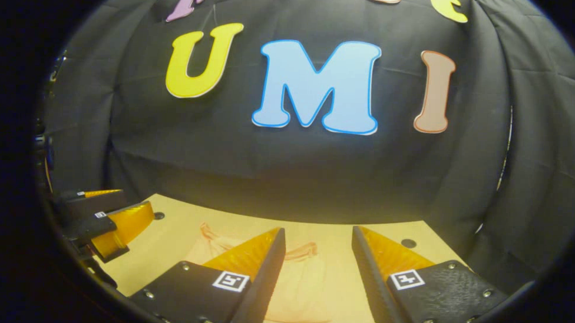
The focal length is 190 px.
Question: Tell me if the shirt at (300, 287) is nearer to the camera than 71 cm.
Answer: yep

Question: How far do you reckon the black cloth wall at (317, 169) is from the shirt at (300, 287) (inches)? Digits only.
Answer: 14.5

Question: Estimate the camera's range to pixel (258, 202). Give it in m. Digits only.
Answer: 0.604

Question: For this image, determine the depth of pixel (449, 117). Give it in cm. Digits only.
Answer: 42.6

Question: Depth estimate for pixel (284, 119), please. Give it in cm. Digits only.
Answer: 50.8

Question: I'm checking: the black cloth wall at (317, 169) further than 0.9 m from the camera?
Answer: nope

